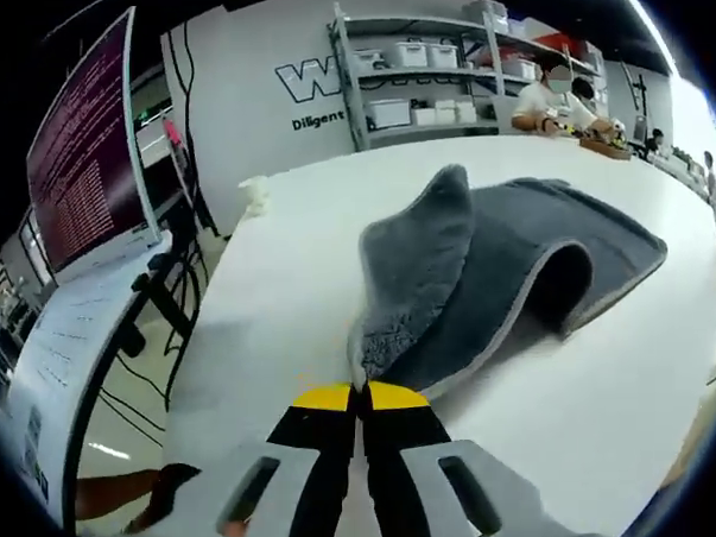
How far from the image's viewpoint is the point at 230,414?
0.170m

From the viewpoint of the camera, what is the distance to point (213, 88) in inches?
67.17

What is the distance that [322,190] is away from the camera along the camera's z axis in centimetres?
60.6

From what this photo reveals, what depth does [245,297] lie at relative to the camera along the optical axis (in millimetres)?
302

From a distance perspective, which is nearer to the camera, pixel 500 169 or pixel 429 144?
pixel 500 169

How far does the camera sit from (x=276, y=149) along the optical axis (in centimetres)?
229.7

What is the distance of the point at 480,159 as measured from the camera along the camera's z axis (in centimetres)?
63.0

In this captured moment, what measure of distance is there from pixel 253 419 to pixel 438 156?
81.2cm

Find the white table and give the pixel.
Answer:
(279, 284)

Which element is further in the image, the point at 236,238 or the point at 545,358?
the point at 236,238

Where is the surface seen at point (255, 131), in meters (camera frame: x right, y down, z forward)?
(-1.030, -1.394, 2.126)

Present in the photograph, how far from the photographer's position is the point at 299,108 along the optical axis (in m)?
2.128

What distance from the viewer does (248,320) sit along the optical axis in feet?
0.869

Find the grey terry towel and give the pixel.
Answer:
(528, 254)

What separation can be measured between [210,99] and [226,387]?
2741 mm

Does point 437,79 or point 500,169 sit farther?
point 437,79

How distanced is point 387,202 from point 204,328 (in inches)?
14.56

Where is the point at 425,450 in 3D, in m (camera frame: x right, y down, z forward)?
(0.020, 0.053, 0.057)

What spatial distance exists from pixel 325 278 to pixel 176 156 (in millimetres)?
2438
